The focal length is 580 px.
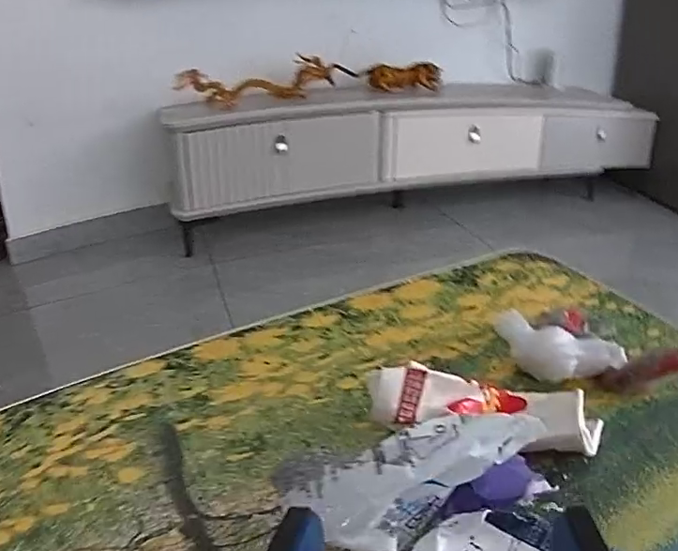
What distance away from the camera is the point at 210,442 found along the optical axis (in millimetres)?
329

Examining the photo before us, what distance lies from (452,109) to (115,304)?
1.161m

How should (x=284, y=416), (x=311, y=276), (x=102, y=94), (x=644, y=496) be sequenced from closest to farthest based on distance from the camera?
(x=644, y=496), (x=284, y=416), (x=311, y=276), (x=102, y=94)

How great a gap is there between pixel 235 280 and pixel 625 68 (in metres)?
1.860

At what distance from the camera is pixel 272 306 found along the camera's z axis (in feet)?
4.642

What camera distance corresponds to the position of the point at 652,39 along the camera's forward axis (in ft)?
6.542

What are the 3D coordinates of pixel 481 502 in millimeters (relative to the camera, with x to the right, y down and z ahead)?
(63, 103, 241)

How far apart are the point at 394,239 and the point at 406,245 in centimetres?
5.0

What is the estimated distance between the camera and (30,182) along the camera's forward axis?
1.719 metres

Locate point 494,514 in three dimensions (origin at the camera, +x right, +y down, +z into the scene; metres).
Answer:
(0.067, 0.104, 0.230)

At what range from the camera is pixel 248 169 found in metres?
1.646

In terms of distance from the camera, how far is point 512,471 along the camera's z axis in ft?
0.806

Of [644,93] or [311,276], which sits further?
[644,93]

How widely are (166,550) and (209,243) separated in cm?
158.0

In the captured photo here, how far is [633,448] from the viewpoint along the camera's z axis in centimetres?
29.7

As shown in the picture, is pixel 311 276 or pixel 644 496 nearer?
pixel 644 496

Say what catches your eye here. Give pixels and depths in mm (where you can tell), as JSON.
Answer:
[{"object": "crumpled white bag", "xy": [410, 479], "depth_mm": 213}, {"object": "low table", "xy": [72, 488], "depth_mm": 297}, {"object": "clear plastic wad", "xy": [560, 352]}]

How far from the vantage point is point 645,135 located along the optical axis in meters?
2.066
